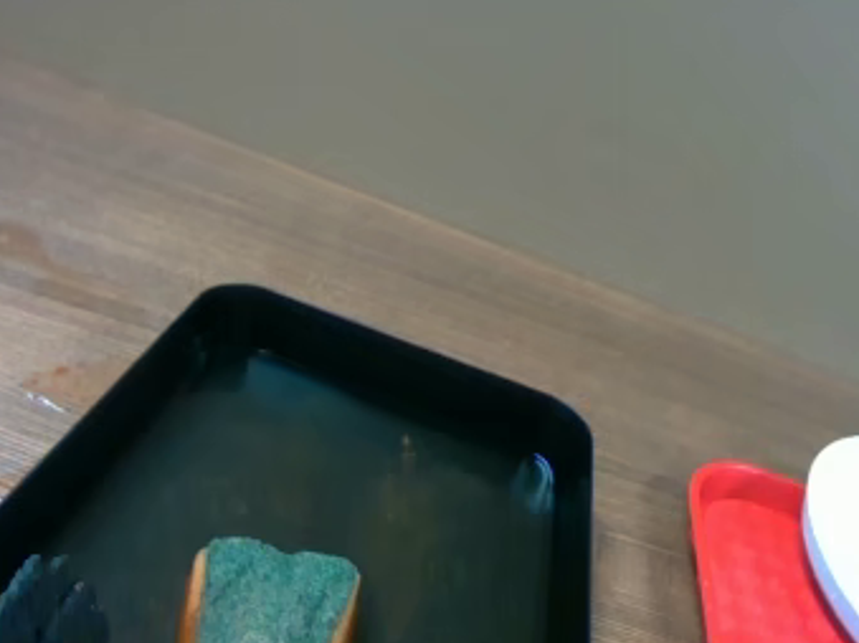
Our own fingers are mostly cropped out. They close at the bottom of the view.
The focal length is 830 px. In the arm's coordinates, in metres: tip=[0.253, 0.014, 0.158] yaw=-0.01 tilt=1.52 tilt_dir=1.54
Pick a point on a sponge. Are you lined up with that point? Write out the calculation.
Sponge: at (269, 611)
Spot straight below the gripper: below the image
Gap right in the image ≈ -0.024 m
Gap up in the image ≈ 0.109 m
Image right, in the arm's axes = (cos(yaw), sin(yaw)) = (cos(-0.01), sin(-0.01)) = (1.000, -0.010)
Image up, in the arm's axes = (-sin(yaw), cos(yaw)) = (0.010, 1.000)
Move = gap right × image right + gap up × image up = -0.024 × (1.000, -0.010) + 0.109 × (0.010, 1.000) = (-0.023, 0.109) m
New position = tip + move = (0.253, 0.014) + (-0.023, 0.109) = (0.230, 0.123) m
Length of the move = √((-0.023)² + 0.109²) = 0.111 m
Lined up (within 0.02 m)? 0.111 ≥ 0.02, so no
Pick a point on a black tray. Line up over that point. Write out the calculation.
Black tray: at (292, 434)
Spot straight below the gripper: below the image
Gap right in the image ≈ -0.038 m
Gap up in the image ≈ 0.221 m
Image right, in the arm's axes = (cos(yaw), sin(yaw)) = (cos(-0.01), sin(-0.01)) = (1.000, -0.010)
Image up, in the arm's axes = (-sin(yaw), cos(yaw)) = (0.010, 1.000)
Move = gap right × image right + gap up × image up = -0.038 × (1.000, -0.010) + 0.221 × (0.010, 1.000) = (-0.036, 0.221) m
New position = tip + move = (0.253, 0.014) + (-0.036, 0.221) = (0.217, 0.235) m
Length of the move = √((-0.036)² + 0.221²) = 0.224 m
Lined up already (within 0.02 m)? 0.224 ≥ 0.02, so no
